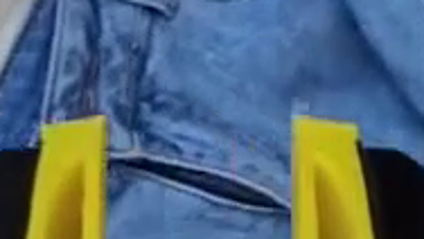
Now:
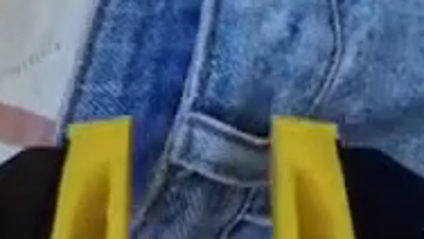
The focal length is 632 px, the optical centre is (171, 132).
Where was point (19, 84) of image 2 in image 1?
out of view
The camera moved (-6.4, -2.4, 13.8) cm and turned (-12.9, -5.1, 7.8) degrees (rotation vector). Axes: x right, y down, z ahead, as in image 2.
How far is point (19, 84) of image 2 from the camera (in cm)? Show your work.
Same point in image 1: out of view, so can't triangulate
Depth ≈ 24.6 cm
